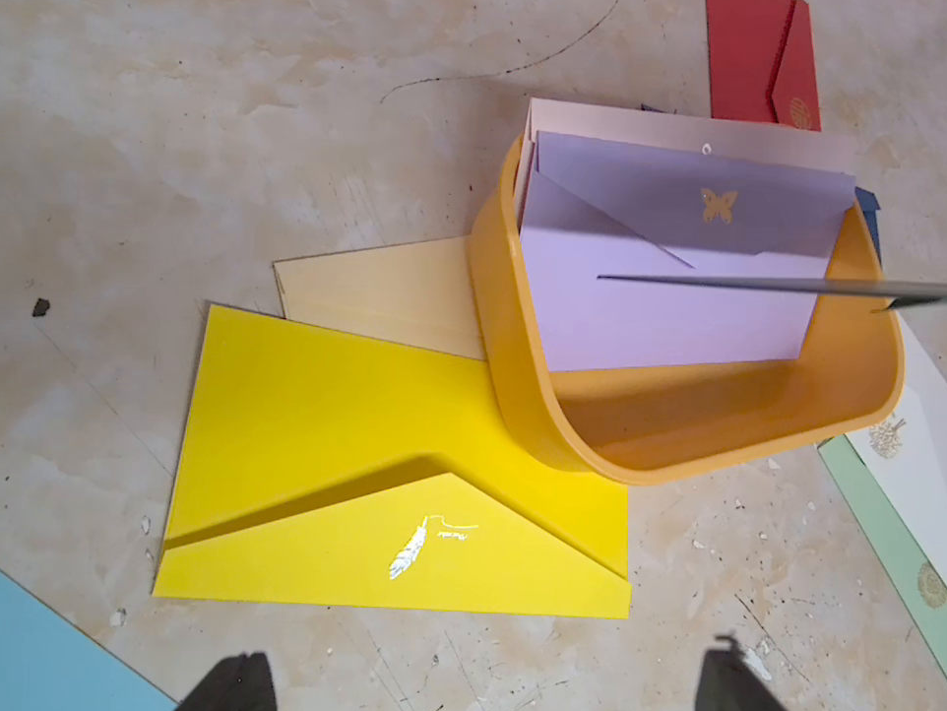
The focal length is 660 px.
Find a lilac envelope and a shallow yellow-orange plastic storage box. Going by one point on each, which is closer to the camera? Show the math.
Lilac envelope: at (616, 206), depth: about 31.3 cm
Shallow yellow-orange plastic storage box: at (630, 423), depth: about 36.0 cm
Comparison: 31.3 < 36.0
Closer: lilac envelope
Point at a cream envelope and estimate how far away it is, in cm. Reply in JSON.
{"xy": [945, 481], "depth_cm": 45.1}
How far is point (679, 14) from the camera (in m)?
0.475
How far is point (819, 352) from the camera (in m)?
0.414
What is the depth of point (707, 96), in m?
0.465
